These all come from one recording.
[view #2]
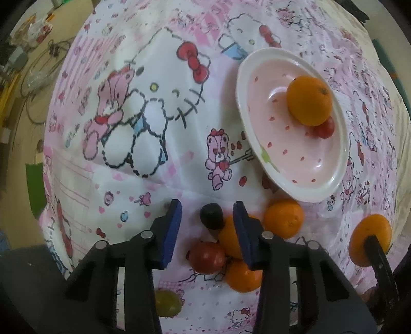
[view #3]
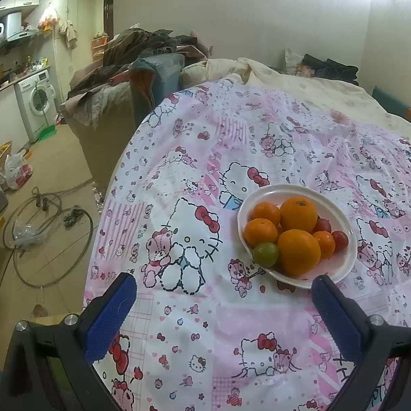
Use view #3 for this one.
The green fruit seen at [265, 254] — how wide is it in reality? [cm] The green fruit seen at [265, 254]: about 3.2 centimetres.
